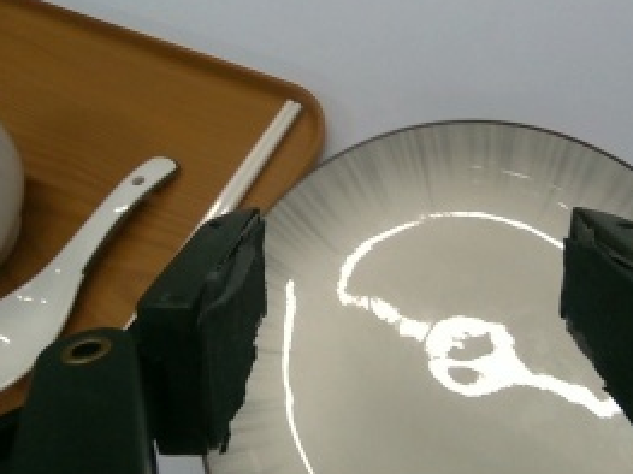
- Find the depth of the spot at 309,167. Answer in a sentence.
- The spot at 309,167 sits 24.7 centimeters from the camera.
- The spot at 513,309 or the spot at 83,169, which one's closer? Answer in a sentence.
- Weighing the spot at 83,169 against the spot at 513,309 for camera distance, the nearer is the spot at 513,309.
- What distance separates the spot at 83,169 from the spot at 309,167? Reply in plain English.
- Straight-line distance, the spot at 83,169 to the spot at 309,167: 12.8 centimeters.
